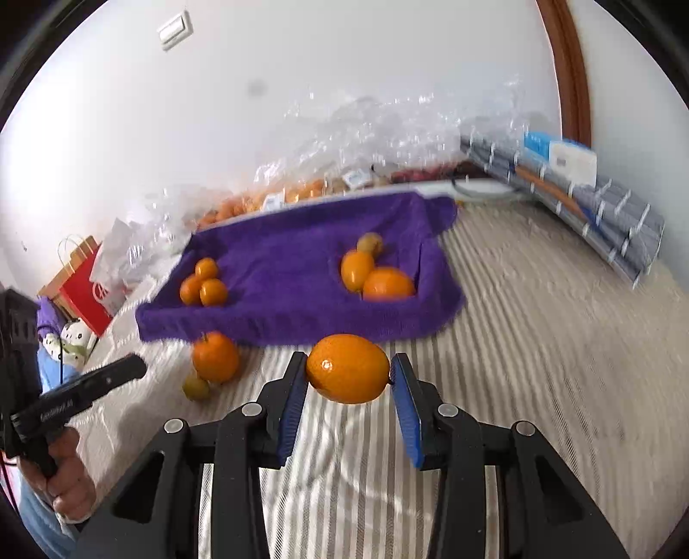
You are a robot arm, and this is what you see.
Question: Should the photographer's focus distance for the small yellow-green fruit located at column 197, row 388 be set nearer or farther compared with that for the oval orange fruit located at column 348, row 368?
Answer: Farther.

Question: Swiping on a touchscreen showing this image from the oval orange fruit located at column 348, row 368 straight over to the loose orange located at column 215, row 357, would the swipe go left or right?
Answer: Left.

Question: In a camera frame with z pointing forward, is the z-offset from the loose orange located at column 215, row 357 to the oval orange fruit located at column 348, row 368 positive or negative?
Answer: Negative.

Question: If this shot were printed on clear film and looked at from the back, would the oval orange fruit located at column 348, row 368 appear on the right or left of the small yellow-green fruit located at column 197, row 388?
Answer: Left.

